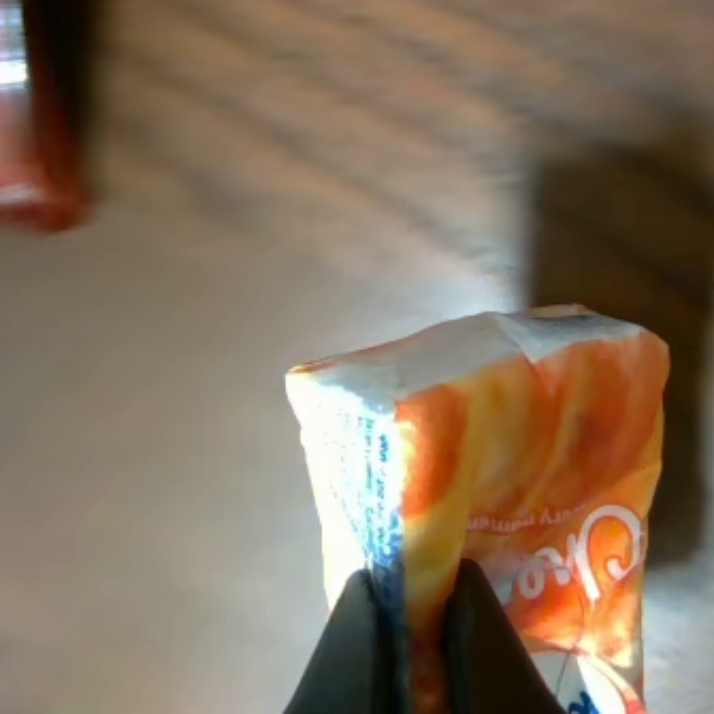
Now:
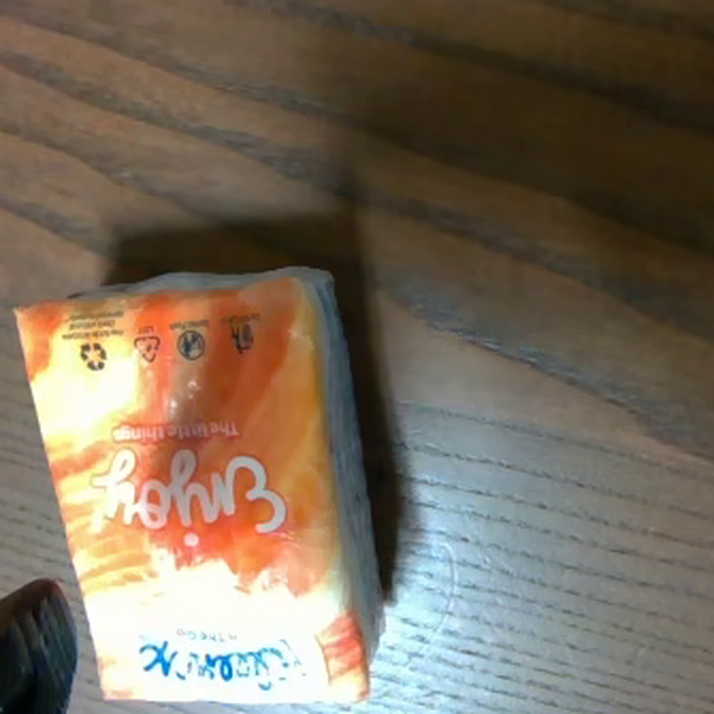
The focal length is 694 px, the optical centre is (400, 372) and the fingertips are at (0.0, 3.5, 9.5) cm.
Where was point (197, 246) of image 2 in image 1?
[574, 265]
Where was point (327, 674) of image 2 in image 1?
out of view
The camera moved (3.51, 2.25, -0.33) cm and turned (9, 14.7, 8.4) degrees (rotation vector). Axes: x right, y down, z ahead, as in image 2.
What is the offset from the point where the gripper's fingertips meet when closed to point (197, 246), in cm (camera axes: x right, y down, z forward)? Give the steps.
Same point in image 1: (574, 265)
Lens distortion: small
With the camera's turn undone = (574, 265) rotated by (-9, -14.7, -8.4) degrees = (383, 366)
Parallax in x = 383 − 197 = 186 px
Pixels from centre = 383 − 400 = -17 px
Depth = (focal length × move right − pixels from centre × move ahead) / parallax = (694 × 3.51 − (-17) × (-0.33)) / 186 = (2435.94 − 5.61) / 186 = 2430.33 / 186 = 13.1 cm
Right of the camera = (x − centre x) × depth / focal length = (197 − 400) × 13.1 / 694 = -3.8 cm
Down from the camera = (y − centre y) × depth / focal length = (246 − 372) × 13.1 / 694 = -2.4 cm
From the fingertips = (right, down, depth) − fingertips = (-3.8, -2.4, 13.1) − (0.0, 3.5, 9.5) = (-3.8, -5.9, 3.6) cm
If I closed now, would that point be between the fingertips? no
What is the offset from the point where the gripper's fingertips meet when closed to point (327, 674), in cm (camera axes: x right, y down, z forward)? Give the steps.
Same point in image 1: out of view, so can't triangulate
Depth ≈ 11.7 cm
Right of the camera = (x − centre x) × depth / focal length = (327 − 400) × 11.7 / 694 = -1.2 cm
Down from the camera = (y − centre y) × depth / focal length = (674 − 372) × 11.7 / 694 = 5.1 cm
From the fingertips = (right, down, depth) − fingertips = (-1.2, 5.1, 11.7) − (0.0, 3.5, 9.5) = (-1.2, 1.6, 2.2) cm
If I closed now, would that point be between the fingertips? no
